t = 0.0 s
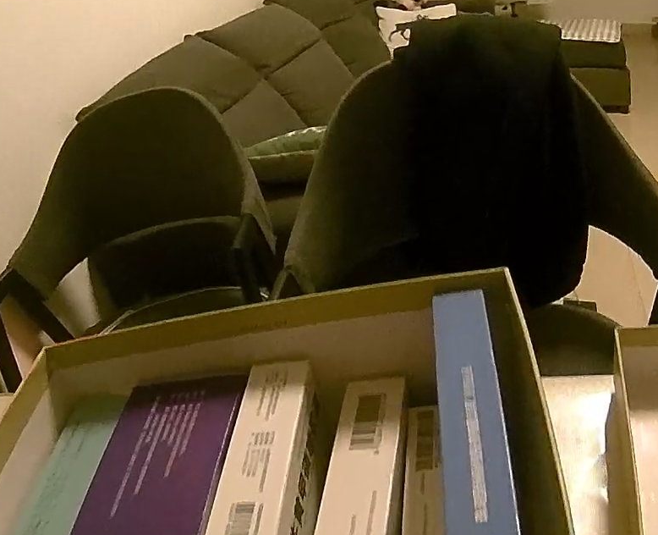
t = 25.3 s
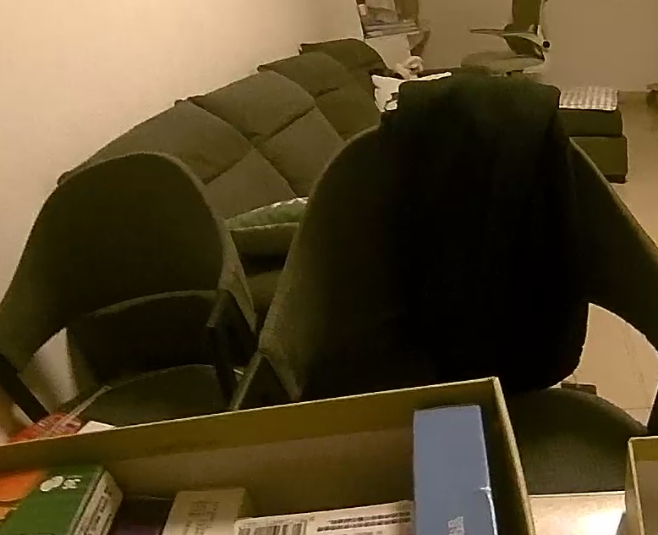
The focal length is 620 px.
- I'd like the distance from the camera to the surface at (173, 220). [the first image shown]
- 1.162 m
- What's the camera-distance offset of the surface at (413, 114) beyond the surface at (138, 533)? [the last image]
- 0.514 m
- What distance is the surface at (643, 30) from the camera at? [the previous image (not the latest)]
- 3.803 m
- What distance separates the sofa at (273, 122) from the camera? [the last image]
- 1.852 m
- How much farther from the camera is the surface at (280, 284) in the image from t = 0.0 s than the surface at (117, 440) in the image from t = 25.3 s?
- 0.494 m
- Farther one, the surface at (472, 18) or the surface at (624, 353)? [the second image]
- the surface at (472, 18)
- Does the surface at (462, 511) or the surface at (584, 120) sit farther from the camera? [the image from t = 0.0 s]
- the surface at (584, 120)
